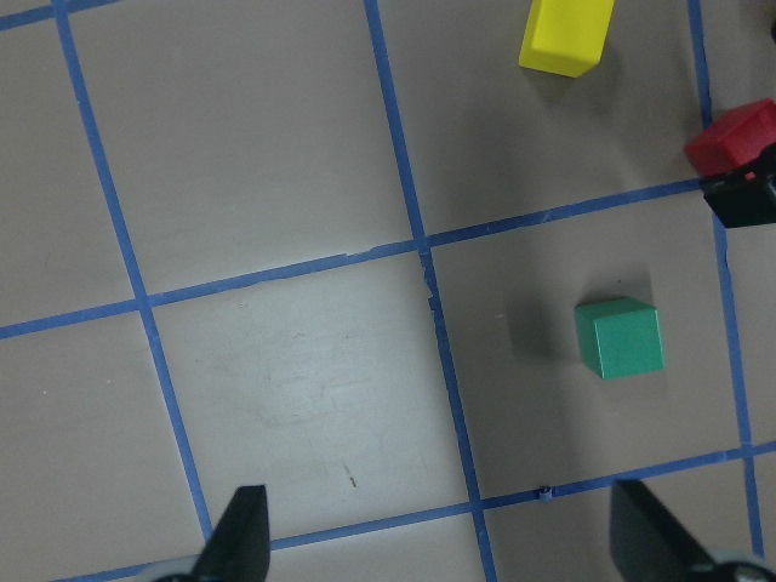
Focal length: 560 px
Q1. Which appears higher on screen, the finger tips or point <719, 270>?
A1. point <719, 270>

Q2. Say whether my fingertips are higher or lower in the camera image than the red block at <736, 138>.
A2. lower

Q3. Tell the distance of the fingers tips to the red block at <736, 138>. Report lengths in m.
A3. 0.373 metres

